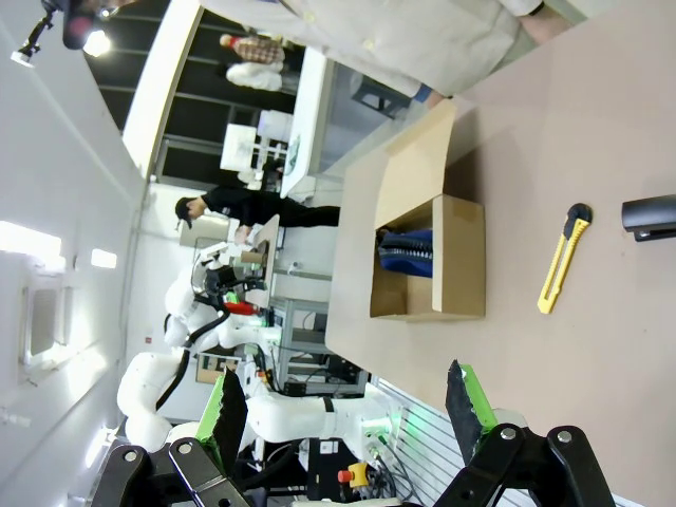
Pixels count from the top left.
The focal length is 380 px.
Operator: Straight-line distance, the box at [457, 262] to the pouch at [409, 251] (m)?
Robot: Somewhere around 0.096 metres.
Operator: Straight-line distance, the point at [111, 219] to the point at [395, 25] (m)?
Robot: Somewhere around 4.625 metres.
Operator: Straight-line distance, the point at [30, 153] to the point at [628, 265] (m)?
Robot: Somewhere around 2.896 metres.
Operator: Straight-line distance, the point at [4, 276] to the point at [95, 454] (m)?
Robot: Somewhere around 3.050 metres.
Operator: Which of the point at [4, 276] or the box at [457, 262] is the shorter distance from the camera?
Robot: That's the box at [457, 262].
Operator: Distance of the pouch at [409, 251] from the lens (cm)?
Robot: Somewhere near 64.3 centimetres.
